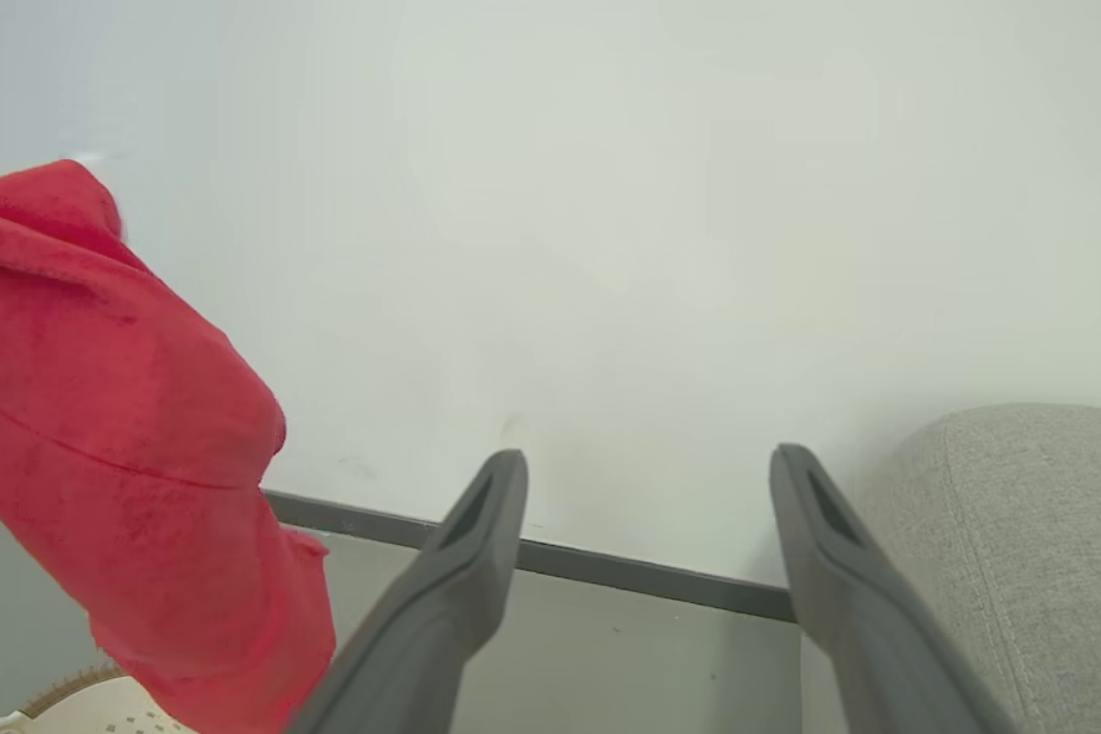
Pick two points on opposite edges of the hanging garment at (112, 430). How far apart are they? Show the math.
Real size ≈ 10.2 cm
Opposite edges: (4, 526), (224, 333)
Size in pixels = √((224 − 4)² + (526 − 333)²) = 293 px
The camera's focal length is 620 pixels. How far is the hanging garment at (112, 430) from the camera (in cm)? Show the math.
Depth = focal length × real size ÷ size in pixels = 620 × 10.2 ÷ 293 = 21.6 cm
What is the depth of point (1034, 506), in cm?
27.0
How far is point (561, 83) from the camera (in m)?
0.358
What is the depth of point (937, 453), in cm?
33.2
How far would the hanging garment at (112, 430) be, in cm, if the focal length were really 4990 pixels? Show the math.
Depth = focal length × real size ÷ size in pixels = 4990 × 10.2 ÷ 293 = 173.7 cm
